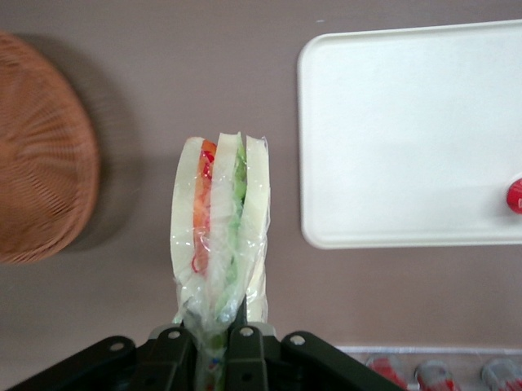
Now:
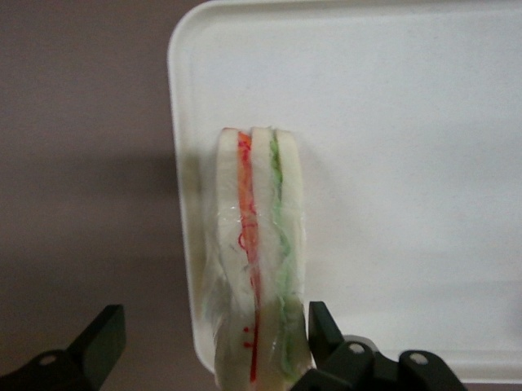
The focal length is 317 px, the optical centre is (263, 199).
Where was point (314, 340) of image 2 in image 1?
on the gripper
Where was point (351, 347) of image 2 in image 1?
on the gripper
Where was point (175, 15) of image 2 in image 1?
[299, 40]
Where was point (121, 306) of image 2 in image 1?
on the gripper
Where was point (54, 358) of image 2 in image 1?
on the gripper
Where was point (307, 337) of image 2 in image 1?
on the gripper
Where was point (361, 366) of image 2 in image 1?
on the gripper
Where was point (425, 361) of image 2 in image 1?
on the gripper
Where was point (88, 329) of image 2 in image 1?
on the gripper
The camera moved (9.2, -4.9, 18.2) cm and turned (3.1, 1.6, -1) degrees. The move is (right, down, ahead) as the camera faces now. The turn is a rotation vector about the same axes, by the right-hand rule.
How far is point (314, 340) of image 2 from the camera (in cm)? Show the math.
Same point in image 1: it moves with the camera, so can't triangulate
Estimated depth ≈ 13.6 cm
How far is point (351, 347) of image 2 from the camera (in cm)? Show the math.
Same point in image 1: it moves with the camera, so can't triangulate
Estimated depth ≈ 10.8 cm
